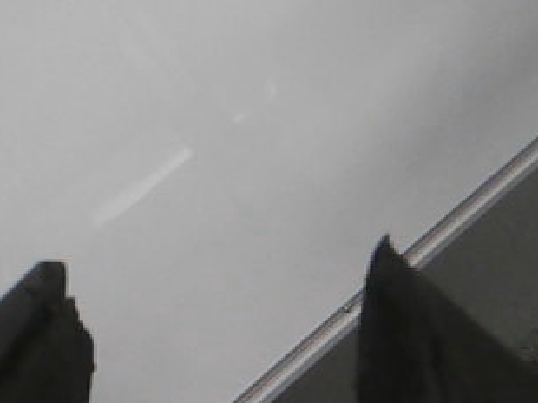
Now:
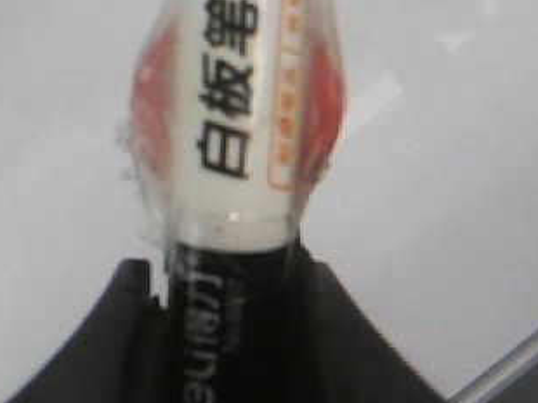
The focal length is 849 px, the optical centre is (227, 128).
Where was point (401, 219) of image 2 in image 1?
[175, 229]
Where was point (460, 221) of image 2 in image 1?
[230, 235]
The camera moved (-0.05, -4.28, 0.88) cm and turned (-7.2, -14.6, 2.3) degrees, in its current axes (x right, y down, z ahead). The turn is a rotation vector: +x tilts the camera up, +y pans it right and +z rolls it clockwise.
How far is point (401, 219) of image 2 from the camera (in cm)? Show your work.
Same point in image 1: (175, 229)
Lens distortion: small
Without the rotation = (175, 229) rotated by (7.2, 14.6, -2.3) degrees = (395, 120)
Disparity in y = 120 − 219 = -99 px
Pixels from centre = 120 − 128 = -8 px
Depth = (focal length × move down − pixels from centre × move ahead) / disparity = (849 × (-4.28) − (-8) × 0.88) / (-99) = (-3633.72 − (-7.04)) / (-99) = -3626.68 / (-99) = 36.6 cm
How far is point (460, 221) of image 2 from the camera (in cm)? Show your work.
Same point in image 1: (230, 235)
Lens distortion: small
Without the rotation = (230, 235) rotated by (7.2, 14.6, -2.3) degrees = (453, 124)
Disparity in y = 124 − 221 = -97 px
Pixels from centre = 124 − 128 = -4 px
Depth = (focal length × move down − pixels from centre × move ahead) / disparity = (849 × (-4.28) − (-4) × 0.88) / (-97) = (-3633.72 − (-3.52)) / (-97) = -3630.2 / (-97) = 37.4 cm
